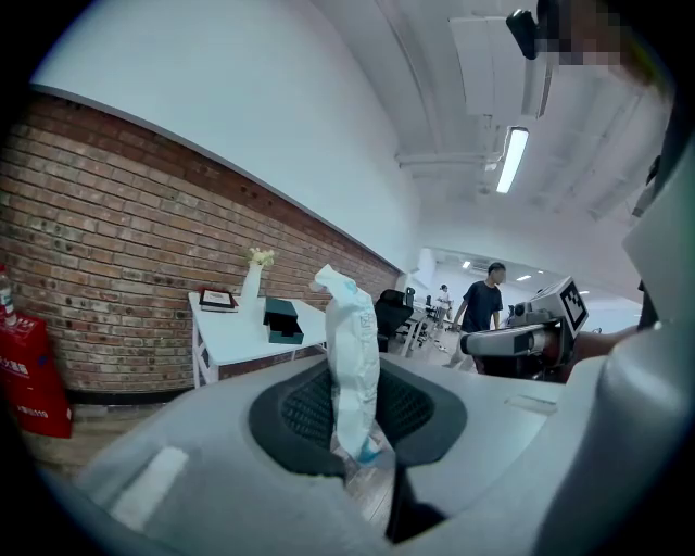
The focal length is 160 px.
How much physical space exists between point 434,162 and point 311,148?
173.6 centimetres

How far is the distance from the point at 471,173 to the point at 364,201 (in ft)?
7.211

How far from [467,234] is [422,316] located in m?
2.086

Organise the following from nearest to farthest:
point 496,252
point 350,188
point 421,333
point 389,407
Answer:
point 389,407 → point 350,188 → point 496,252 → point 421,333

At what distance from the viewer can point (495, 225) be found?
255.8cm

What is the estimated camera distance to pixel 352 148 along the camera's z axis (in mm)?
1229

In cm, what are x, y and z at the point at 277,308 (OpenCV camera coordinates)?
(-34.5, 16.1, 73.7)

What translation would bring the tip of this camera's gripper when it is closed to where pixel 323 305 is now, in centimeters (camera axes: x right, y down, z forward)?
(-28.0, 25.7, 153.0)

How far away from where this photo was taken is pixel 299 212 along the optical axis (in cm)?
115.1

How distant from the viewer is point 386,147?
1674 millimetres

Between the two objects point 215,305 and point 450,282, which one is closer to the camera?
point 215,305

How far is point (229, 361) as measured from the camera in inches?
14.64

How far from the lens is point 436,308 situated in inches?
212.66

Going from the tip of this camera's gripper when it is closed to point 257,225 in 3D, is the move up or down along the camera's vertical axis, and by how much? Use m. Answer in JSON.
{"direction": "up", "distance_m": 0.367}

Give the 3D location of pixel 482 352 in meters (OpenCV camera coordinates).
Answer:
(0.148, 0.086, 0.143)

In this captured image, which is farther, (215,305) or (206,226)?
(206,226)

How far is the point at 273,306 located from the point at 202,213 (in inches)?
24.39

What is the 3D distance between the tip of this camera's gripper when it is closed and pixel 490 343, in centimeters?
15.1

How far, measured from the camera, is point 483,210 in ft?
8.903

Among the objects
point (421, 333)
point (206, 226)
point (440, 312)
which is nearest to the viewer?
point (206, 226)

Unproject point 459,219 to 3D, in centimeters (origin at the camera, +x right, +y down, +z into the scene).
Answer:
(231.9, -117.0, 297.6)

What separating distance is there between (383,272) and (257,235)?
217.8cm

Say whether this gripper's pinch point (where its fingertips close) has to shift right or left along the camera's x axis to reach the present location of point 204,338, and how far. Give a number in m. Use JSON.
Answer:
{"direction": "left", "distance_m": 0.470}

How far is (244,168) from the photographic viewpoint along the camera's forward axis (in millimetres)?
652

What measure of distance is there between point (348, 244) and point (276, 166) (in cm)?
108.3

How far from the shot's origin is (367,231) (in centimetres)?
175.6

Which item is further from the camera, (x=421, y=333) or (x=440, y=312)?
(x=440, y=312)
